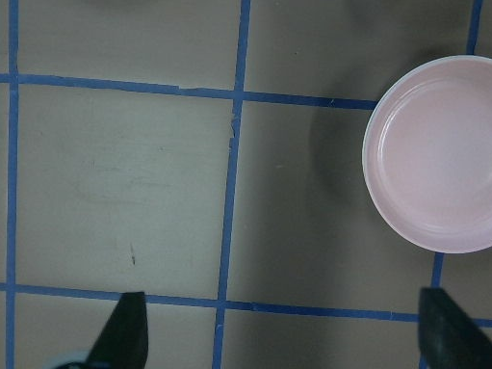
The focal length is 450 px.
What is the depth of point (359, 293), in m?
0.515
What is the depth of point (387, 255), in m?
0.510
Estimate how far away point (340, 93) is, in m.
0.485
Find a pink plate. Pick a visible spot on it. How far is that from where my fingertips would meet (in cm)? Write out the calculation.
Where the fingertips would meet: at (279, 299), depth: about 16.0 cm
Pink plate: at (457, 143), depth: about 48.6 cm
Ahead = object depth - fingertip depth = 48.6 - 16.0 = 32.6 cm
Right of the fingertips: about 21.9 cm
Down from the fingertips: about -5.4 cm
Distance = sqrt(ahead^2 + right^2 + down^2) = sqrt(32.6^2 + 21.9^2 + (-5.4)^2) = 39.6 cm
